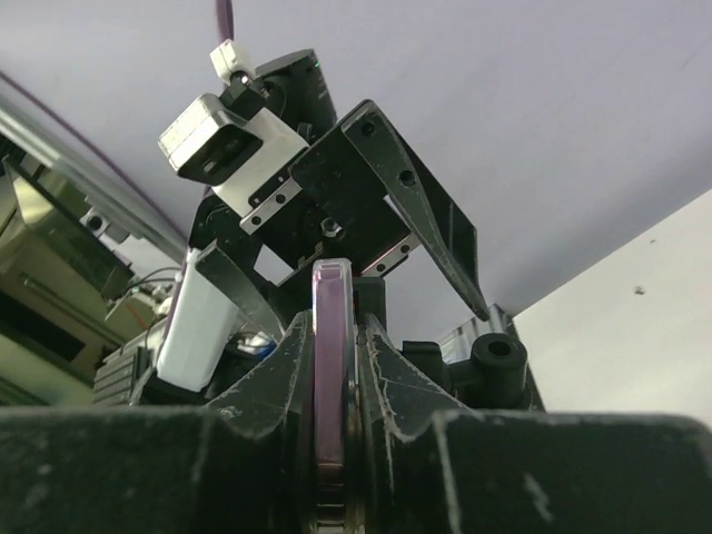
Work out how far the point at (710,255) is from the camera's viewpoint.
about 23 in
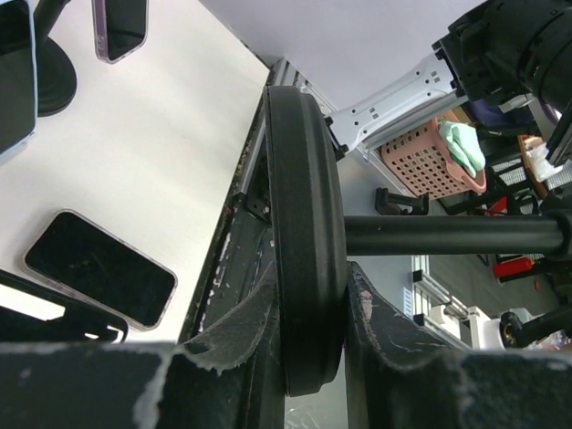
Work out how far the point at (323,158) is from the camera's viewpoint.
about 5 in
